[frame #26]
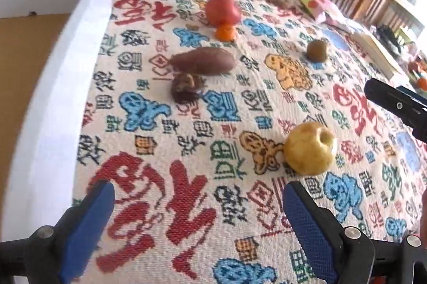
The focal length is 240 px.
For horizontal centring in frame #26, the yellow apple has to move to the left.
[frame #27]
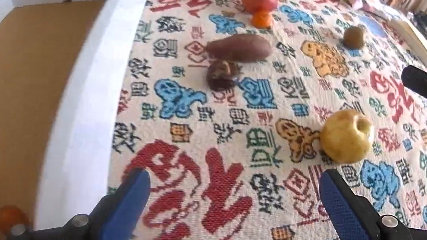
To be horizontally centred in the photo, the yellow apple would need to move left.
